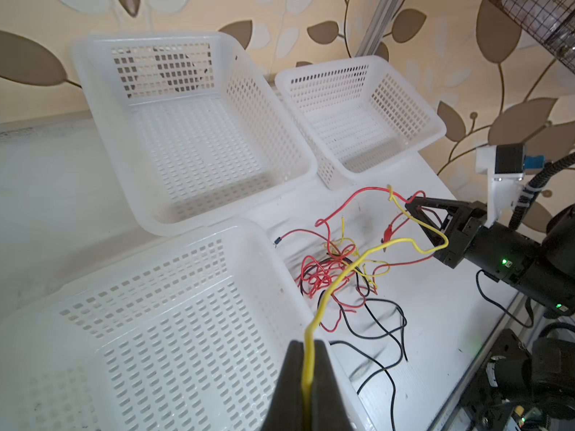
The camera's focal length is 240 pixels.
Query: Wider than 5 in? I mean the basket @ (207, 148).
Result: yes
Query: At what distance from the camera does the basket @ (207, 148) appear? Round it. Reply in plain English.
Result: 18 in from the camera.
